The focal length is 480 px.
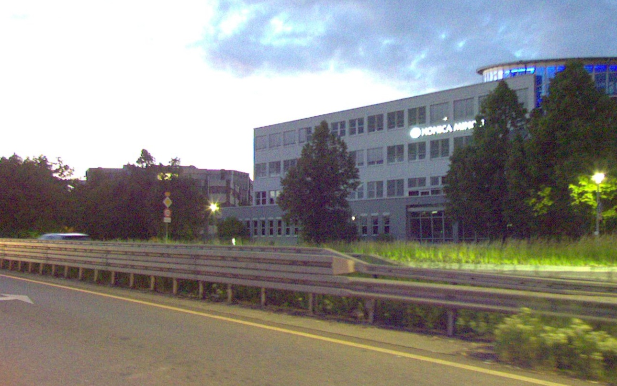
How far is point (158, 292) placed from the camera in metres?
11.7

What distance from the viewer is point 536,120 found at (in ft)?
91.3

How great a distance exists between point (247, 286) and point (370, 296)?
2783mm

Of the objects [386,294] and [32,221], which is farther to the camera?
[32,221]

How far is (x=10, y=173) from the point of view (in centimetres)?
5312

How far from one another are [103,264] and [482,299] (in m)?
10.2

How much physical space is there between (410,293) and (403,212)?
38.6 meters

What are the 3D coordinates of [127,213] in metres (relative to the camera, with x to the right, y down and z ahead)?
(-23.03, 2.60, 63.30)

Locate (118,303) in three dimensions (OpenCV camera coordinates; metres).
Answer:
(-3.93, 2.25, 10.15)

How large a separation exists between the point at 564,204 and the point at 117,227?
2212 inches

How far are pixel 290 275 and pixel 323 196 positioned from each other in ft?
104

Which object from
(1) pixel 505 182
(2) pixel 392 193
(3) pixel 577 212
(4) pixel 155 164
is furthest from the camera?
(4) pixel 155 164

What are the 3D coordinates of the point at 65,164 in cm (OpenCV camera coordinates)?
(-3336, -366, 6921)

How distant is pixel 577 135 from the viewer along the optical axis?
2565cm

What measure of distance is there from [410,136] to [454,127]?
16.5ft

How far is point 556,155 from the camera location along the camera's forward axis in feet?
87.7

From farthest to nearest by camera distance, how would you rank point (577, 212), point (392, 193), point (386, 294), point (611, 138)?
point (392, 193) → point (611, 138) → point (577, 212) → point (386, 294)

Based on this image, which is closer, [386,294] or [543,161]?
[386,294]

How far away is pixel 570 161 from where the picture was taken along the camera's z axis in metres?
25.6

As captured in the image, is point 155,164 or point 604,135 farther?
point 155,164

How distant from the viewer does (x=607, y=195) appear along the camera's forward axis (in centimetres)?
2428

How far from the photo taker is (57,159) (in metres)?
70.7

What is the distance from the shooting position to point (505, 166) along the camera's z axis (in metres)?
33.0
